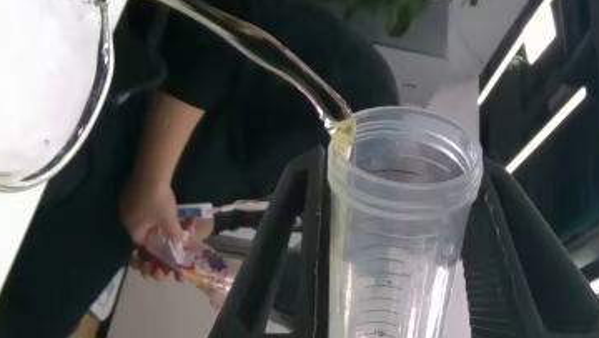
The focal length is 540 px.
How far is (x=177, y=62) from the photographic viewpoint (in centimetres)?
76.0

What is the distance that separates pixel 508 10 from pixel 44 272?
3.723 metres

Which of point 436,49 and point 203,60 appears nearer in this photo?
point 203,60

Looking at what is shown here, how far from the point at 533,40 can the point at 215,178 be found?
12.954ft

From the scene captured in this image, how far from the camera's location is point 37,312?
898 mm

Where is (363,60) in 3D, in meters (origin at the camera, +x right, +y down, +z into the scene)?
(0.104, -0.171, 0.860)

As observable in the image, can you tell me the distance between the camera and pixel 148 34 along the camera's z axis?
74.3 centimetres

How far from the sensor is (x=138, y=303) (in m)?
3.227

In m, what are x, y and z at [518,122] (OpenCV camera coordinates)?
(1.933, -0.411, 4.619)

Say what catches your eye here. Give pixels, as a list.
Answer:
- tube [386,263]

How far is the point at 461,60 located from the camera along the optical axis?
3985 millimetres

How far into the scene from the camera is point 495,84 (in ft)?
14.634

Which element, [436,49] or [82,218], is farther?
[436,49]

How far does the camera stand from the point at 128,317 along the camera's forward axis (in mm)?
3186

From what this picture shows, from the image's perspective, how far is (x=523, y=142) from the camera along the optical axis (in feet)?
14.877

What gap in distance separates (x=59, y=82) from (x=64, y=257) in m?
0.625

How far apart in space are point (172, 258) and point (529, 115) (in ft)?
13.970

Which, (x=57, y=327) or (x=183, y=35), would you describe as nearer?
(x=183, y=35)
